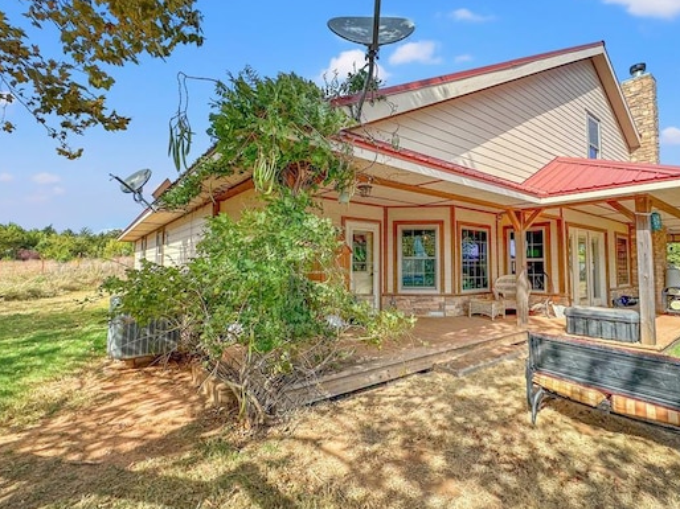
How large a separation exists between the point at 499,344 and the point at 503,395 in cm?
224

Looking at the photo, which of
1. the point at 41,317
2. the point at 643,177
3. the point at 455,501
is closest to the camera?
the point at 455,501

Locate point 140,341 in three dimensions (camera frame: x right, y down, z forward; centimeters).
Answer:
(-303, 133, 608)

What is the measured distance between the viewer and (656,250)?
13.2 m

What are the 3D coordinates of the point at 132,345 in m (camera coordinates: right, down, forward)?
(-3.12, 1.37, 6.03)

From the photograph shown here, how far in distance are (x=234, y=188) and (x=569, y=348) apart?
18.4 ft

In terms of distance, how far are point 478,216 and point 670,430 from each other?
7051mm

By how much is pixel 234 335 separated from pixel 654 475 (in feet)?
11.9

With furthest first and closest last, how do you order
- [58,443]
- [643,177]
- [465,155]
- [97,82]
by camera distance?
[465,155]
[643,177]
[97,82]
[58,443]

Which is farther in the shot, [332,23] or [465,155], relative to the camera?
[465,155]

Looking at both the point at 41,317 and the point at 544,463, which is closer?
the point at 544,463

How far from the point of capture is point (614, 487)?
9.41ft

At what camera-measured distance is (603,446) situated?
3.45 meters

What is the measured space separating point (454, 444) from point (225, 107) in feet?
11.9

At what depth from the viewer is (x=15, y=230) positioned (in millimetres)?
34450

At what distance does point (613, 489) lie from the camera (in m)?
2.84

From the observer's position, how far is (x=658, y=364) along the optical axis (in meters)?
3.04

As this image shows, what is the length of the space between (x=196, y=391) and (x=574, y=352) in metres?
4.41

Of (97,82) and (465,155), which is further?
(465,155)

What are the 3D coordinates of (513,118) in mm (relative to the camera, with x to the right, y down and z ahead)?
(4291, -3363, 9182)

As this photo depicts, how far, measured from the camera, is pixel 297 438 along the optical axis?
12.0ft

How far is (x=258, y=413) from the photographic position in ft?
12.5

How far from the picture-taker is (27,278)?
17.8 m
